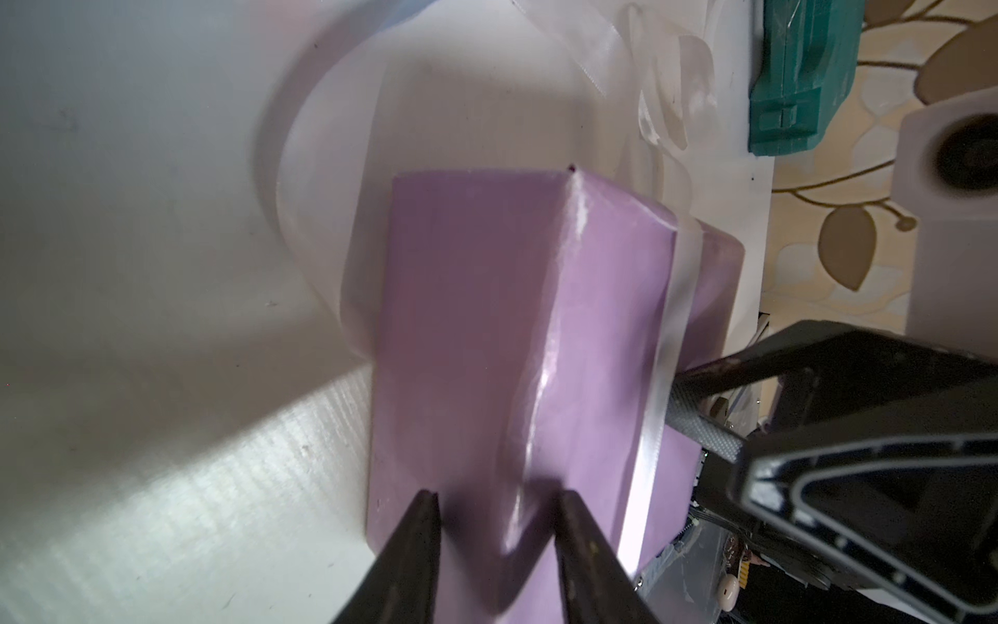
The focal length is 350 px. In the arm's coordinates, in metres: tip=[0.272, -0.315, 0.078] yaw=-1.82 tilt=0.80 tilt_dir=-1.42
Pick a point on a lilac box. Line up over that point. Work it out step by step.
Lilac box: at (486, 351)
Going straight down, the gripper lands at: (498, 508)
Error right in the image ≈ -0.003 m
Error up in the image ≈ 0.043 m
Image right, in the arm's axes = (cos(yaw), sin(yaw)) = (cos(-1.82), sin(-1.82)) = (-0.247, -0.969)
Image up, in the arm's axes = (-sin(yaw), cos(yaw)) = (0.969, -0.247)
Move = error right × image right + error up × image up = -0.003 × (-0.247, -0.969) + 0.043 × (0.969, -0.247) = (0.042, -0.008) m
Target = tip + move = (0.272, -0.315) + (0.042, -0.008) = (0.314, -0.323) m
Length of the move = √(0.042² + (-0.008)²) = 0.043 m
Lined up already (within 0.02 m)? 0.043 ≥ 0.02, so no
